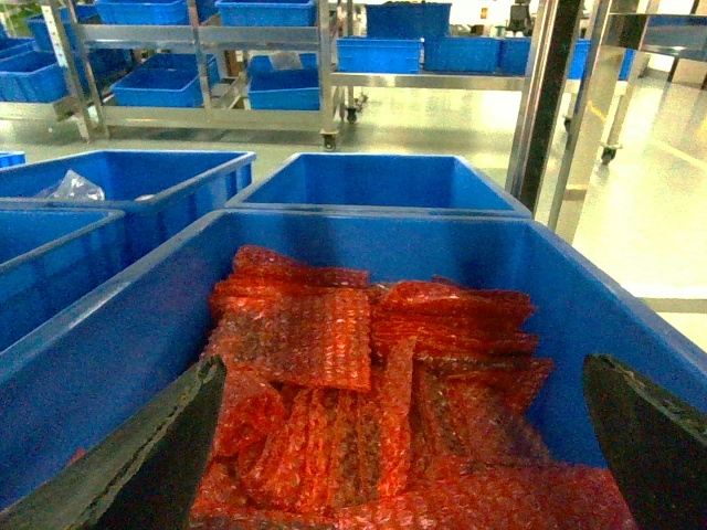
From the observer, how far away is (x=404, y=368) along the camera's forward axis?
33.3 cm

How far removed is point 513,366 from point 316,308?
17.8cm

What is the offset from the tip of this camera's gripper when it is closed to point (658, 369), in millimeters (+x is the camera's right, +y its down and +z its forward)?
(153, 29, 139)

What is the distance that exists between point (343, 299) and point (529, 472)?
0.218 meters

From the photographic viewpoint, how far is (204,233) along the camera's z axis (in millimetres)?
418

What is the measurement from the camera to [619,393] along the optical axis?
8.9 centimetres

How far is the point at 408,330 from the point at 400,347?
3.4 centimetres

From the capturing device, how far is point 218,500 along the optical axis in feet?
0.733

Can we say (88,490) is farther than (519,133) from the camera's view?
No

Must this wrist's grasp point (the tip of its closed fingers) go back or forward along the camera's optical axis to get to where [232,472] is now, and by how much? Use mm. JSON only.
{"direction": "forward", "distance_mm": 150}

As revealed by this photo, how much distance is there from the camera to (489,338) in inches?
15.30

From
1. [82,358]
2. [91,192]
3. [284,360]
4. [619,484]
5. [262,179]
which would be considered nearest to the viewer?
[619,484]

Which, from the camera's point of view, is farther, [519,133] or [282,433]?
[519,133]

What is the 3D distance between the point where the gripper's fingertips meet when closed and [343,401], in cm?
23.0

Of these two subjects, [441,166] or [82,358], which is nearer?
[82,358]

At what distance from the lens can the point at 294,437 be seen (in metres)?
0.272

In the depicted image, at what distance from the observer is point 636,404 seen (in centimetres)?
8.4

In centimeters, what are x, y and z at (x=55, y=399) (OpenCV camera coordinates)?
(-15.8, 6.4, 22.9)

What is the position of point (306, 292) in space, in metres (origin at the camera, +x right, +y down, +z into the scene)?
(-0.053, 0.017, 0.432)

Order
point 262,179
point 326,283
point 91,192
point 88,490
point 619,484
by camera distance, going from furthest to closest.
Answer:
point 91,192, point 262,179, point 326,283, point 619,484, point 88,490

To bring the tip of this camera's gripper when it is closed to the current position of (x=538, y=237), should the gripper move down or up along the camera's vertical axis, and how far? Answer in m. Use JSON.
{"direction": "up", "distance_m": 0.059}

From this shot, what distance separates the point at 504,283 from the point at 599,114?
371mm

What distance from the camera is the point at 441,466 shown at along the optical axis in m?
0.263

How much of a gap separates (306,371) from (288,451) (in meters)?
0.075

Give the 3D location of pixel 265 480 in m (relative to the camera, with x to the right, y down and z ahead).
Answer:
(-0.053, 0.114, 0.244)

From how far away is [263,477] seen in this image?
0.805 feet

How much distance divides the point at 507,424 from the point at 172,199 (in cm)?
47.3
